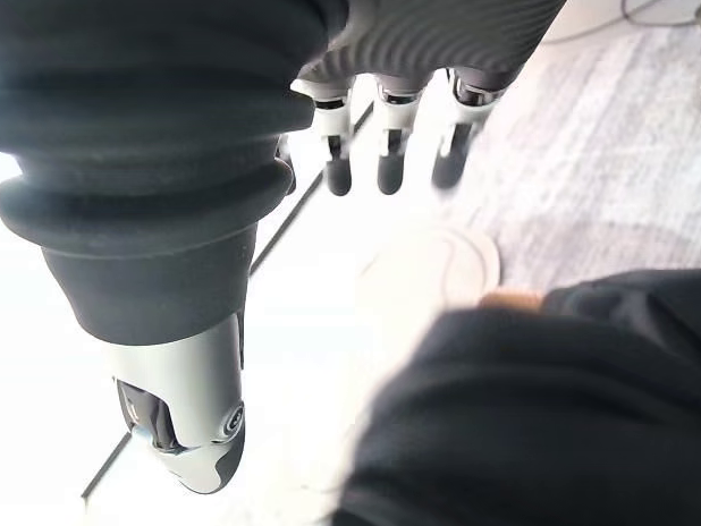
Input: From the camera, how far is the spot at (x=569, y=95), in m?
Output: That's 0.855m.
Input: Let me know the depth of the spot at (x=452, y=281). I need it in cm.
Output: It's roughly 78.5cm from the lens.
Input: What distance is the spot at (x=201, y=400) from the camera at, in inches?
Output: Roughly 2.5in from the viewpoint.
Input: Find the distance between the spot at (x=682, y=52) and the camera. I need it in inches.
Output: Close to 27.6in.
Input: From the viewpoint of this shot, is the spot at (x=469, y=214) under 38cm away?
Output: No
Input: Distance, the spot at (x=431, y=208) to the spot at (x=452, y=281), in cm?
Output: Approximately 28.3cm.
